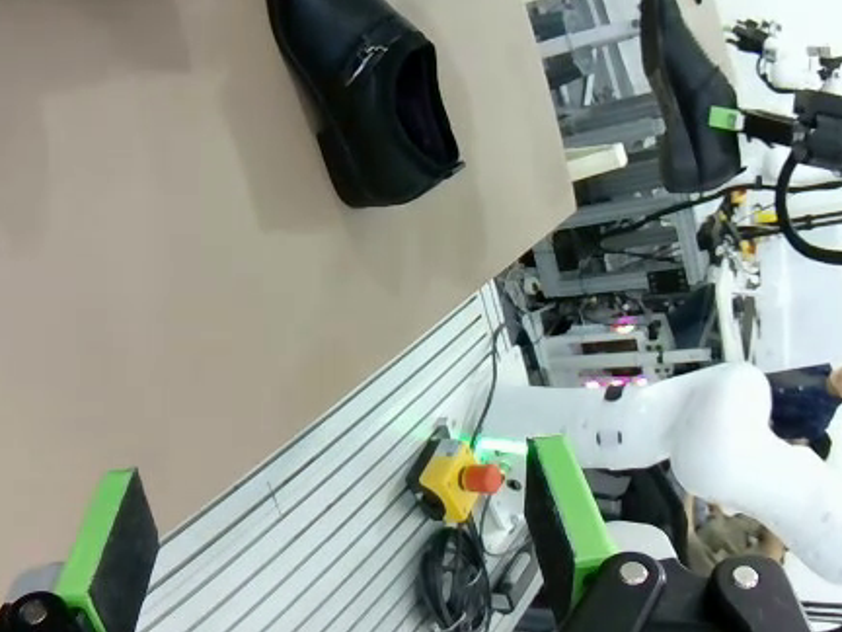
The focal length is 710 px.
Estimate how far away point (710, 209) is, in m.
2.243
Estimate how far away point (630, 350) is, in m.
2.638
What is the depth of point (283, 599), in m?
0.679
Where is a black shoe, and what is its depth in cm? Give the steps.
Position in the image: (367, 65)
Opposite edges: (296, 73), (412, 27)
Apparent size = √((412 - 296)² + (73 - 27)²) = 125 px
Physical size ≈ 10.1 cm
Distance = focal length · physical size / apparent size = 710 · 10.1 / 125 = 57.4 cm
